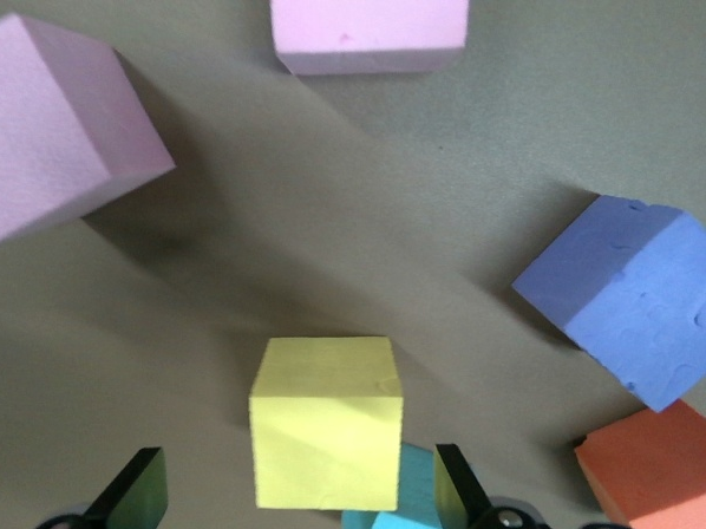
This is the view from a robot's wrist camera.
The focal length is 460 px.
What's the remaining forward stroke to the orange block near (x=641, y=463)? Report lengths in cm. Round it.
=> 5
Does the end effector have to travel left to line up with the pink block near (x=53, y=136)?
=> Yep.
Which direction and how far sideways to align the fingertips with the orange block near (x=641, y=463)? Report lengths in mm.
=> 164 to the right
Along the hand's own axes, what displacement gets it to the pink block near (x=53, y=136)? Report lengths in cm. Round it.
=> 8 to the left; 11 up; 1 forward
